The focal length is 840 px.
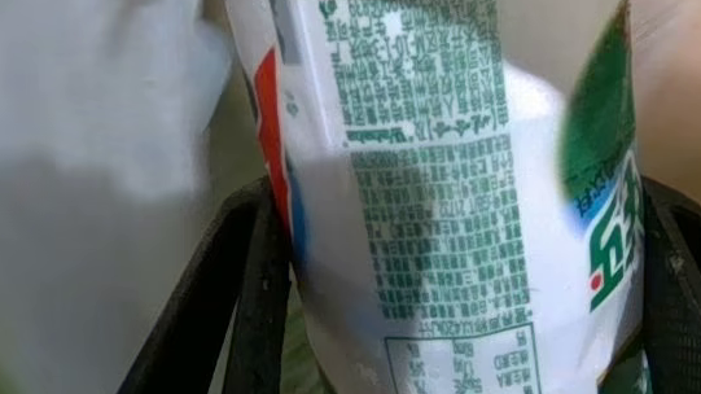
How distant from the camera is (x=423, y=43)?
88mm

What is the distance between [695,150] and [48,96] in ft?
0.370

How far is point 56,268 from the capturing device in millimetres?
152

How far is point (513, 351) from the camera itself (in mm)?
99

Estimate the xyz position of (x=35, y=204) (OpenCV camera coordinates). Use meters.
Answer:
(-0.054, 0.001, 0.148)

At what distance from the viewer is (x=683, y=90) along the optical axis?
0.144 metres

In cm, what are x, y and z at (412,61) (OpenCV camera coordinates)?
(0.7, -1.4, 8.7)

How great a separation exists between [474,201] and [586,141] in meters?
0.015

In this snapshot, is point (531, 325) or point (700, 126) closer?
point (531, 325)

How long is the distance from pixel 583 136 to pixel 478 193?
14mm

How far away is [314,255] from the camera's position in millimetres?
103

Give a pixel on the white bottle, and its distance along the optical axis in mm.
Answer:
(454, 281), 95 mm

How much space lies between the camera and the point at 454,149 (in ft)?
0.291

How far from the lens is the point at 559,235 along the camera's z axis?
0.093 meters

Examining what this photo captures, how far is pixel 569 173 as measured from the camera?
9.2 cm
